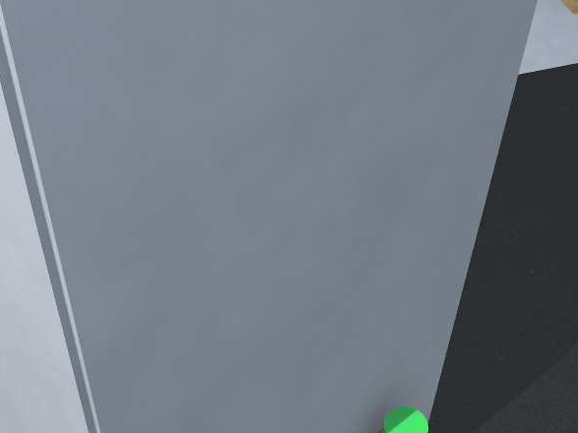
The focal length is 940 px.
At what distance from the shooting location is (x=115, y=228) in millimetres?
317

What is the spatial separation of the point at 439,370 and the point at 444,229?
0.194 metres

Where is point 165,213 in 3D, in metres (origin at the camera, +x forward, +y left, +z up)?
(0.334, 0.044, 0.001)

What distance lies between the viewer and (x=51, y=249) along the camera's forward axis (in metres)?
0.304

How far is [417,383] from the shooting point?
689mm

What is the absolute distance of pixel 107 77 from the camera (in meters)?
0.274

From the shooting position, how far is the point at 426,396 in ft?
2.383

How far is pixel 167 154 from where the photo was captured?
0.316 metres

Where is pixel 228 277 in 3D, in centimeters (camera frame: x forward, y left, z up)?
(39.3, 2.5, -2.5)

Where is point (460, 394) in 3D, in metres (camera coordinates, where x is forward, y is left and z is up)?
(0.808, -0.146, -0.152)

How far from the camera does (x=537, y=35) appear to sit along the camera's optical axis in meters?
2.531

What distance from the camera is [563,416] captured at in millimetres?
796

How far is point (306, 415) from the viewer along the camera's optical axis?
554mm
